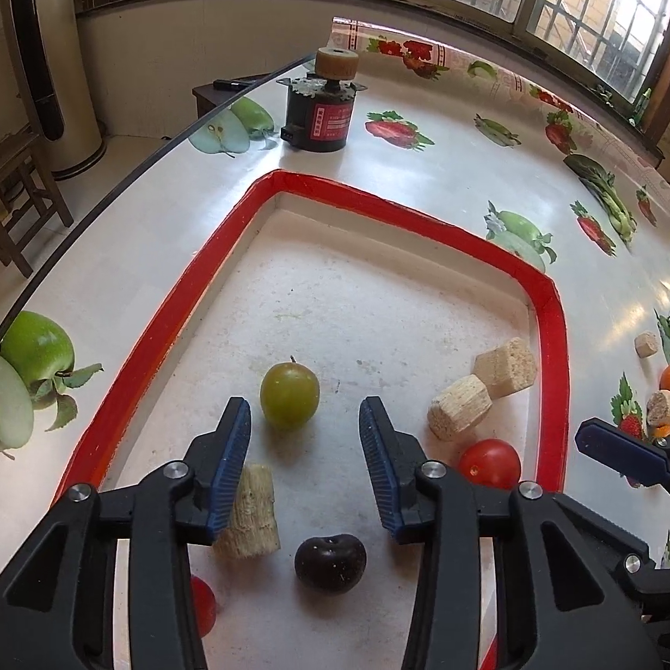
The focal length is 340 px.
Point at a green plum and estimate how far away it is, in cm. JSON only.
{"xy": [289, 394], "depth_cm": 13.2}
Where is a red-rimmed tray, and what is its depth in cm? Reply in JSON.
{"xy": [234, 235], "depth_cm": 17.7}
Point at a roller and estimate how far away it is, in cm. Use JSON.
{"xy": [319, 110], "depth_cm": 23.1}
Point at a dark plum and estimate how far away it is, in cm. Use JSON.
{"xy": [330, 564], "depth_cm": 9.7}
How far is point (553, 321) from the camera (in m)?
0.17
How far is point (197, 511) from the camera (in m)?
0.07
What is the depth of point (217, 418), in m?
0.14
